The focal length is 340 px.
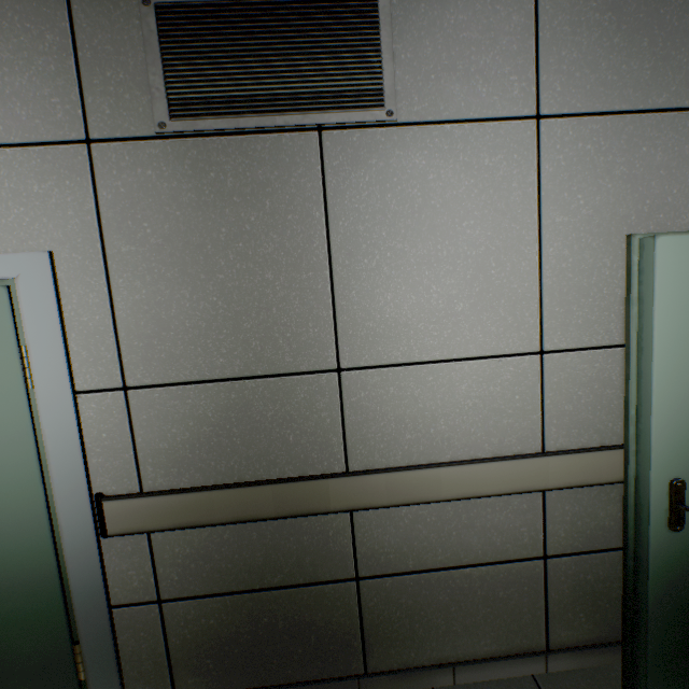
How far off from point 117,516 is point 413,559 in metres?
1.34

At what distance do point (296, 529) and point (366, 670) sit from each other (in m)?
0.81

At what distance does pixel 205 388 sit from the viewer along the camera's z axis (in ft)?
4.90

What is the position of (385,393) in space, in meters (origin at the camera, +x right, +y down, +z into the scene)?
(0.19, 0.22, 1.54)

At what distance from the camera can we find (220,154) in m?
1.40

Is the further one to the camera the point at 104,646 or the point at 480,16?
the point at 104,646

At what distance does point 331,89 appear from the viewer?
54.4 inches

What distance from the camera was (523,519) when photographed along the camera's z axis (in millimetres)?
1641

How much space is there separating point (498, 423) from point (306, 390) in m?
0.90

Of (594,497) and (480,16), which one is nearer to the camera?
(480,16)

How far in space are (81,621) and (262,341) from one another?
1.51m

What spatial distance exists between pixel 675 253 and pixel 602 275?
10.2 inches

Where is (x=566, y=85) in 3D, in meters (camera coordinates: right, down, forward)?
(0.93, -1.08, 1.44)

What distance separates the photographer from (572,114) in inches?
57.4

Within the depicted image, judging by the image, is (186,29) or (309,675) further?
(309,675)

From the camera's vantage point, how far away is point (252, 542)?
1578mm

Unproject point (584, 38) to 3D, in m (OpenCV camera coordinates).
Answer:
(0.99, -1.27, 1.43)

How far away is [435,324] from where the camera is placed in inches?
59.8

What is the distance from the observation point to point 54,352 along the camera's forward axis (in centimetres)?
142

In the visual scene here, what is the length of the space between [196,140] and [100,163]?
39 cm

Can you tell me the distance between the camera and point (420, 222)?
147 cm
